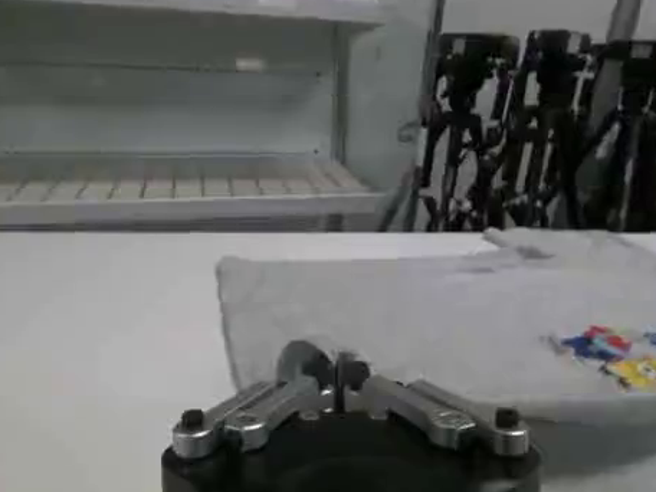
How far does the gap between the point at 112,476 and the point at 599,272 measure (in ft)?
1.719

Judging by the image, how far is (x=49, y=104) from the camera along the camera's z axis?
109.3cm

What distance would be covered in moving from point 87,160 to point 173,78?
0.288m

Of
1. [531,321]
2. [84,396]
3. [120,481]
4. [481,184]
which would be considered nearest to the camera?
[120,481]

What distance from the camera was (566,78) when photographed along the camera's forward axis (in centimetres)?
119.5

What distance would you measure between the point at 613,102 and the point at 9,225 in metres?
1.527

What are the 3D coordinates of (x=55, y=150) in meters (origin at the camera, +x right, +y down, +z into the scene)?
(-0.669, -0.234, 1.131)

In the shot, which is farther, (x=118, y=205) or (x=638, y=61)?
(x=638, y=61)

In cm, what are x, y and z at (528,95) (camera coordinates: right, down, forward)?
(53.2, -40.0, 128.9)

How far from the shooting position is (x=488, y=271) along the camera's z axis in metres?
0.533

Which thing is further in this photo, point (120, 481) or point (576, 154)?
point (576, 154)

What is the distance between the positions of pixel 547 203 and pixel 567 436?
4.010 feet

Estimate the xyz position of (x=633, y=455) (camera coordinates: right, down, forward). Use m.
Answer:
(0.179, 0.123, 0.283)

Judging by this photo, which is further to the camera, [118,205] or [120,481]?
[118,205]

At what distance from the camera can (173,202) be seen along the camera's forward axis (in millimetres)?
874

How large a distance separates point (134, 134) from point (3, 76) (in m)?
0.303

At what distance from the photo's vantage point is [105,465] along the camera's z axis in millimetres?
250

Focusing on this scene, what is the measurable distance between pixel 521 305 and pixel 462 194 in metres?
0.714

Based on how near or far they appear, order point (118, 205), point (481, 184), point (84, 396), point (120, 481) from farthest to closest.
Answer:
point (481, 184), point (118, 205), point (84, 396), point (120, 481)

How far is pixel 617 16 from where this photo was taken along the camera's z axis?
1.702 meters

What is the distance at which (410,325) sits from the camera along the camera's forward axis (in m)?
0.412

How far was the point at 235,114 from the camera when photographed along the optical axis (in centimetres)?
122.4

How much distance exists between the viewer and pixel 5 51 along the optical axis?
103.3 centimetres
